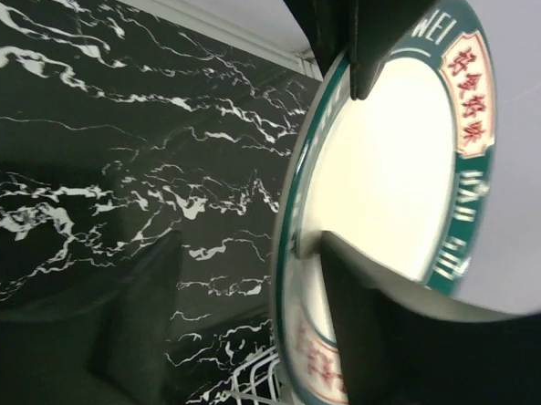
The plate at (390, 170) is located 8cm from the end effector's fingertips.
